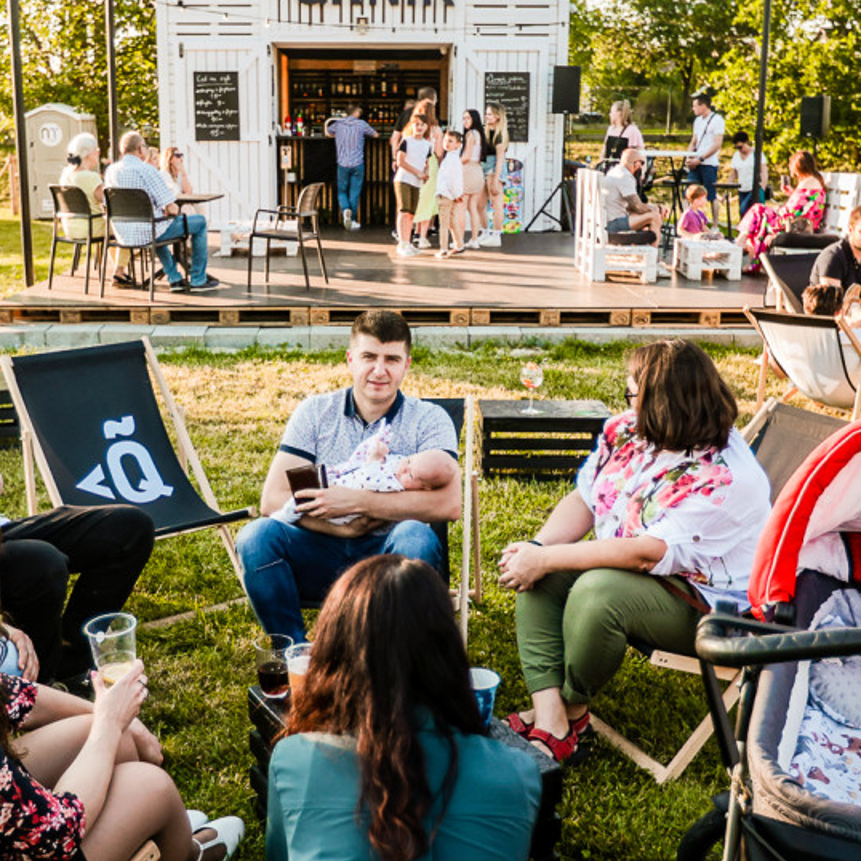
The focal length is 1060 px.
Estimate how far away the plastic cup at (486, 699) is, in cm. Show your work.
Opposite edges: (478, 666), (488, 726)
True span ≈ 13.7 cm
Apparent span = √((488 - 478)² + (726 - 666)²) = 61 px
Distance = focal length · true span / apparent span = 1060 · 13.7 / 61 = 238.1 cm
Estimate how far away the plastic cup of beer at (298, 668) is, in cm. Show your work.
Opposite edges: (302, 642), (294, 695)
True span ≈ 12.1 cm
Apparent span = √((302 - 294)² + (695 - 642)²) = 54 px
Distance = focal length · true span / apparent span = 1060 · 12.1 / 54 = 237.5 cm
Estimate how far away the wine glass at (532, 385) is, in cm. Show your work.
Opposite edges: (531, 361), (531, 414)
True span ≈ 26.5 cm
Apparent span = 414 - 361 = 53 px
Distance = focal length · true span / apparent span = 1060 · 26.5 / 53 = 530.0 cm
